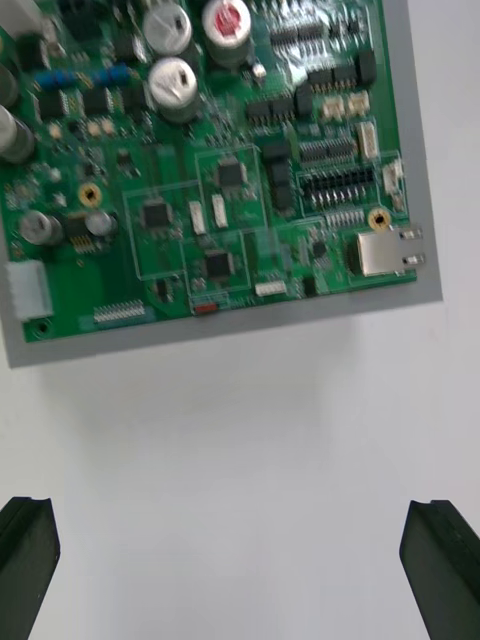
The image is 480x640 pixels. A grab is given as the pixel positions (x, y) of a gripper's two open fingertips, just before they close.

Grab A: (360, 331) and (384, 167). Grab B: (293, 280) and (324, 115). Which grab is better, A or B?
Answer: A

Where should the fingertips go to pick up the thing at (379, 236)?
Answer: [[383, 203], [387, 299]]

